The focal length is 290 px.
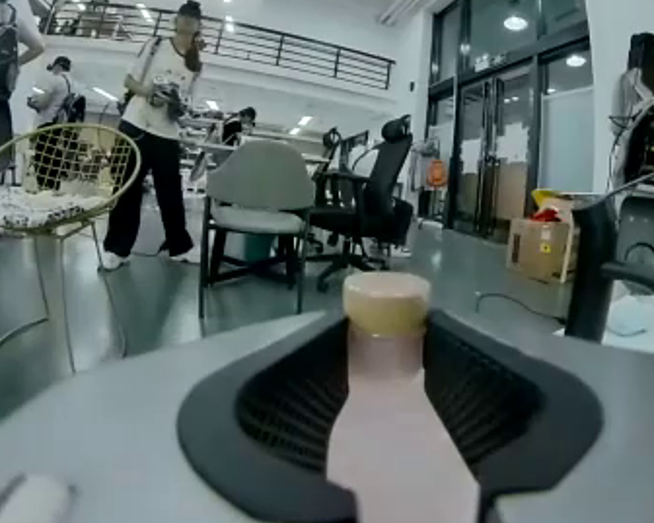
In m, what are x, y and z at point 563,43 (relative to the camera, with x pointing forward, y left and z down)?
(2.075, -2.749, -2.433)

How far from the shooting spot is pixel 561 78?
7.737 feet

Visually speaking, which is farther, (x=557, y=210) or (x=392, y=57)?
(x=392, y=57)

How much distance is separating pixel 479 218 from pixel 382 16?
4990 mm

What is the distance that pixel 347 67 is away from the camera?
5303 mm

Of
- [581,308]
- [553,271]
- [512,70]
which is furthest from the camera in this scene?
[512,70]

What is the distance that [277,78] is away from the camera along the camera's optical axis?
4957 millimetres

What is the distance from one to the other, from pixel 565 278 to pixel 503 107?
9.290 feet

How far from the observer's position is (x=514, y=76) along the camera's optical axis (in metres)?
2.981

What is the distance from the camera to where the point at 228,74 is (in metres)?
4.767

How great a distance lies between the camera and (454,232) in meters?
4.385

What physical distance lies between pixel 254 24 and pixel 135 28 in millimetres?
2417

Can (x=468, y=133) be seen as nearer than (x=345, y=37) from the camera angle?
Yes

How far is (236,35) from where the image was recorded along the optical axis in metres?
4.794

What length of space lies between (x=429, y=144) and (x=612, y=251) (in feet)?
16.286

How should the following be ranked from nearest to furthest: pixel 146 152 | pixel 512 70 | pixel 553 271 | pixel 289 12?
pixel 146 152 → pixel 553 271 → pixel 512 70 → pixel 289 12

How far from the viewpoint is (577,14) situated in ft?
6.098

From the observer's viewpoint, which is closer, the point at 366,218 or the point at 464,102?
the point at 366,218

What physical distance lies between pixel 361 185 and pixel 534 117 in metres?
2.956

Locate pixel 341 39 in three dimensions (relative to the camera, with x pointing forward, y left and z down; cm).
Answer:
(514.4, -12.7, -469.8)

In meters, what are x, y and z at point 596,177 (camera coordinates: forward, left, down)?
(1.925, -2.453, -0.617)

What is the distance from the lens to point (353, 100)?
5408 millimetres

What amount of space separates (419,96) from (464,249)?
3492 mm
